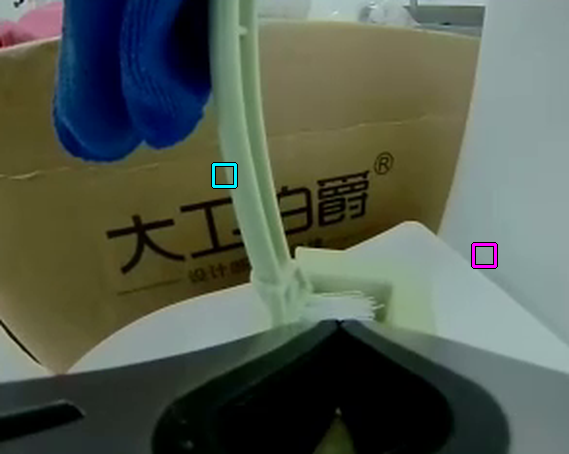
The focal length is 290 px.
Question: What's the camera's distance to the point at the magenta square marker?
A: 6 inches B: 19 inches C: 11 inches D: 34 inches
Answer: C

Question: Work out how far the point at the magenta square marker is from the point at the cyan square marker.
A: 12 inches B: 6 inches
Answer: A

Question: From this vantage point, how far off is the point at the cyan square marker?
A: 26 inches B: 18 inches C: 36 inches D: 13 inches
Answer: D

